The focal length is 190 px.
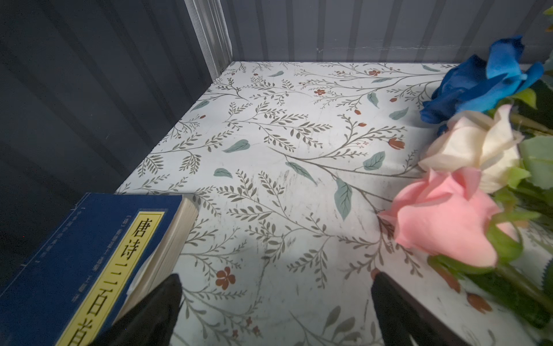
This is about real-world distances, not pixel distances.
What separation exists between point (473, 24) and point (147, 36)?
48.0 cm

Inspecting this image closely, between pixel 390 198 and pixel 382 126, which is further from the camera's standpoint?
pixel 382 126

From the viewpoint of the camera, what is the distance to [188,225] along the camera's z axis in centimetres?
16.8

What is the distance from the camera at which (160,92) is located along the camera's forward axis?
1.039ft

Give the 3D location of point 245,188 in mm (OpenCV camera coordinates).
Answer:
(-31, 14, 193)

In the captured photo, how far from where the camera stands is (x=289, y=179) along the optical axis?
0.630ft

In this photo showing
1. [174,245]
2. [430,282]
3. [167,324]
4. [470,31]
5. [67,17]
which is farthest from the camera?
[470,31]

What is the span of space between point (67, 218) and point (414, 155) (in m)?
0.338

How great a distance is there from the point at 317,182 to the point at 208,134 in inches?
6.12

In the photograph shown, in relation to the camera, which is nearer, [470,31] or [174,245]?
[174,245]

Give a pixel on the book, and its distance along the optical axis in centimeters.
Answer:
(89,254), 15.3 centimeters

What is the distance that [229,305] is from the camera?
0.133 m

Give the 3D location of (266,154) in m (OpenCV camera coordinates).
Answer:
(-0.011, -0.019, 0.217)

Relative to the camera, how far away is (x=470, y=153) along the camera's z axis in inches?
5.28

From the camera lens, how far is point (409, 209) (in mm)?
119

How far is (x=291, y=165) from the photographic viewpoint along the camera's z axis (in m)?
0.203

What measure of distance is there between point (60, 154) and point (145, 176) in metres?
0.091

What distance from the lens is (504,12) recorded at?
0.268 m
